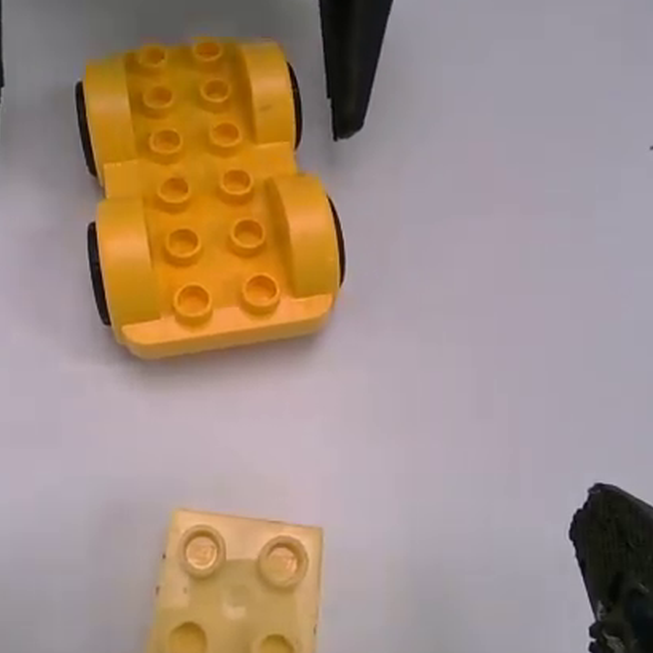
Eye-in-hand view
Tell me if the tool tip is pointed at the yellow block located at (236, 609) with no more than 1 centimetre of miss. Reply YES or NO.

NO.

How far does the hand need to go straight ahead to be even with the yellow block located at (236, 609)? Tell me briefly.

About 1.0 centimetres.

